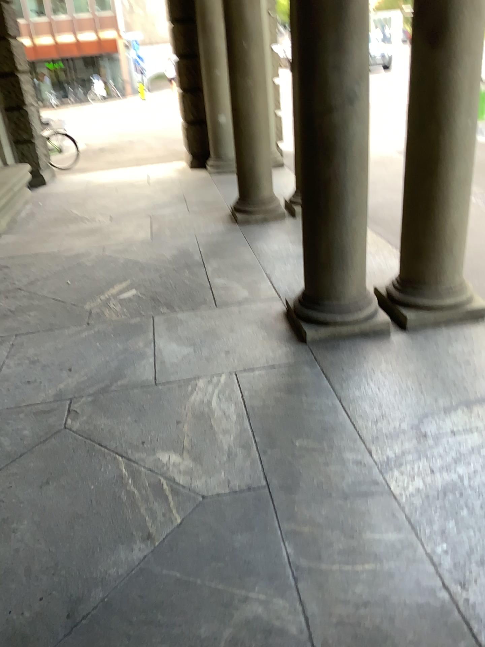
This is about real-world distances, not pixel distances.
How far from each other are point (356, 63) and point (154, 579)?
9.09 feet

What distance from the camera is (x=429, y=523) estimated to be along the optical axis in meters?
2.08

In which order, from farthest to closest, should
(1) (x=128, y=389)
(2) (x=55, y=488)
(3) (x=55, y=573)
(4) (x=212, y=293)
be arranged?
(4) (x=212, y=293)
(1) (x=128, y=389)
(2) (x=55, y=488)
(3) (x=55, y=573)

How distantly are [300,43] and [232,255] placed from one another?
220cm

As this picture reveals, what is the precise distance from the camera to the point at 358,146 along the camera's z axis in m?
3.21

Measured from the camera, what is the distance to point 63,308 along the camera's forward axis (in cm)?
416

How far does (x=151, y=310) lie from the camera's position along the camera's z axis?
398 centimetres

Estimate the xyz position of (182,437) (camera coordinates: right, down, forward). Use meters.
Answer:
(-0.30, 0.60, 2.67)

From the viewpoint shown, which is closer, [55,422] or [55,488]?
[55,488]

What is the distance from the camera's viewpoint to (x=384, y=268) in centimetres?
378

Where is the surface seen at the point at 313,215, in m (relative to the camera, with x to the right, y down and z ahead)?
(0.44, -0.62, 3.30)

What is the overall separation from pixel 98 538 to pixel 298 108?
2.45m

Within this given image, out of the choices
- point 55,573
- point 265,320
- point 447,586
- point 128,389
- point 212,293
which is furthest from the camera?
point 212,293

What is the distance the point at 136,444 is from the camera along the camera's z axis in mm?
2650

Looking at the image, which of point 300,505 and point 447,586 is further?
point 300,505

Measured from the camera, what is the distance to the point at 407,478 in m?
2.30

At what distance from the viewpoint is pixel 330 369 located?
3.09 m

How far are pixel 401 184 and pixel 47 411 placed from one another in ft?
8.37

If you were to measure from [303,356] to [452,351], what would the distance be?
0.87 meters

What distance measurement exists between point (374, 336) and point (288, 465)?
1.26 m

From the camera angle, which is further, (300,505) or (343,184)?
(343,184)

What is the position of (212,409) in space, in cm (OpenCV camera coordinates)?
(-16, 50, 285)

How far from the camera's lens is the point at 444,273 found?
350cm
